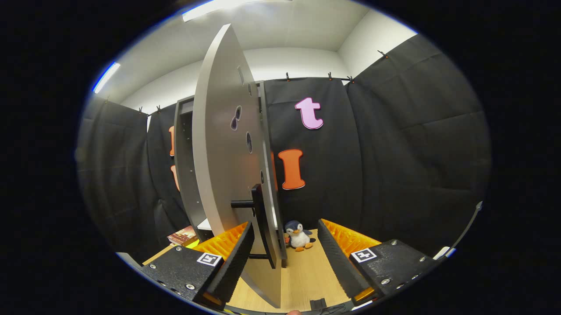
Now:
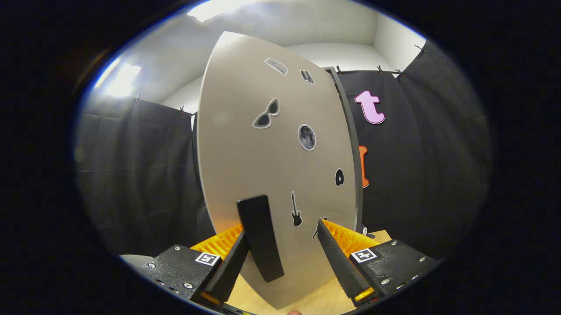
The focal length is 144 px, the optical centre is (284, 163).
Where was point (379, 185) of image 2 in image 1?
[316, 186]
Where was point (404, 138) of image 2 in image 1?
[342, 142]
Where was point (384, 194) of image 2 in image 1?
[322, 194]
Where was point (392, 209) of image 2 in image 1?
[333, 207]
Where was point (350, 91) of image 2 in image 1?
[292, 98]
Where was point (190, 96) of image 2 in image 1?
[146, 97]
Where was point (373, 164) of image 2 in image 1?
[309, 166]
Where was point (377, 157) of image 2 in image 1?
[312, 160]
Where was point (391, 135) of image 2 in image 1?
[328, 139]
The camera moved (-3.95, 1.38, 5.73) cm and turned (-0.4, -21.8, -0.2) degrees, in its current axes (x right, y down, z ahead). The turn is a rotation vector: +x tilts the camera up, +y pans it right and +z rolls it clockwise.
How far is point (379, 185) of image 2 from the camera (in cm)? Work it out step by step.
Same point in image 1: (316, 186)
Lens distortion: too large to triangulate
Depth by eye: about 78.8 cm
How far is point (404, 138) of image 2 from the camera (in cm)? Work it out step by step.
Same point in image 1: (342, 142)
Lens distortion: too large to triangulate
Depth by eye: about 70.7 cm
